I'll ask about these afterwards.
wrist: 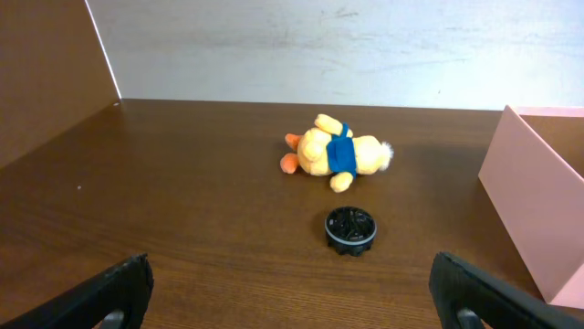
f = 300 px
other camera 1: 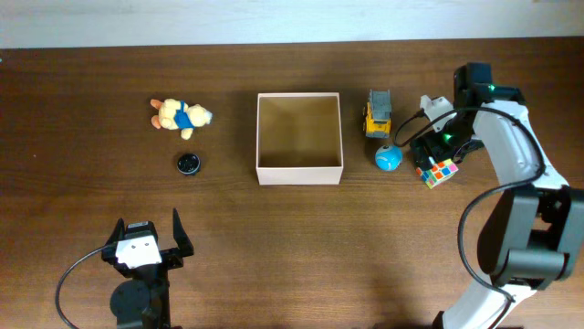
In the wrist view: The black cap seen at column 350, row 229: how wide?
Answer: Around 5.0 cm across.
